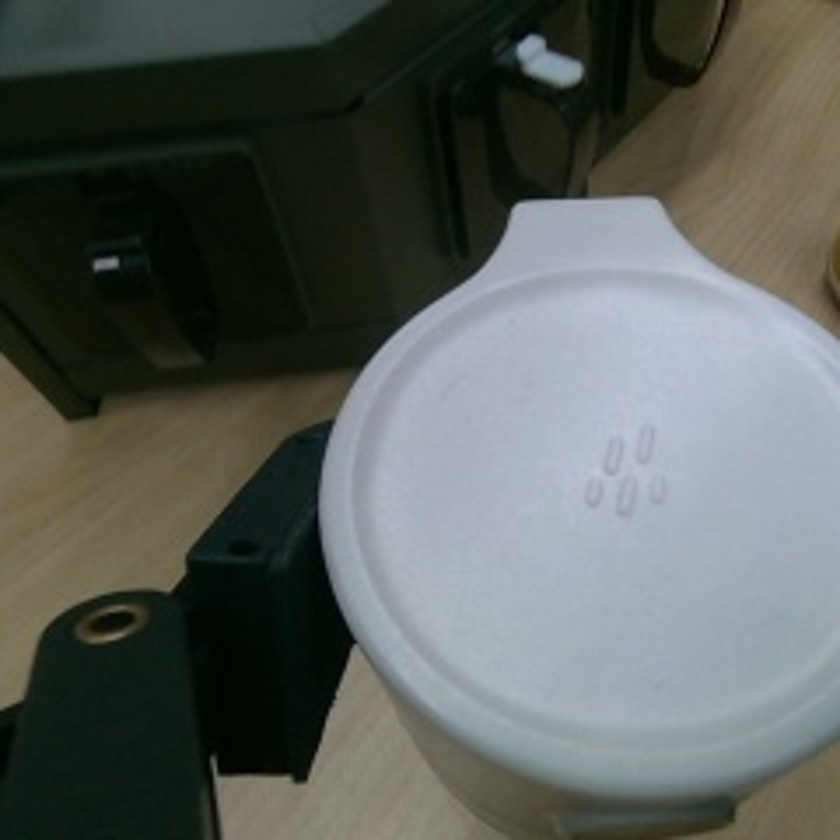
Prompt: the finely textured white plastic lid near (628, 519), width
[A] 3.4 centimetres [B] 5.7 centimetres
Response: [B]

Prompt: Looking at this photo, what's the depth of the finely textured white plastic lid near (628, 519)?
[A] 11.5 centimetres [B] 18.6 centimetres [C] 7.1 centimetres
Response: [C]

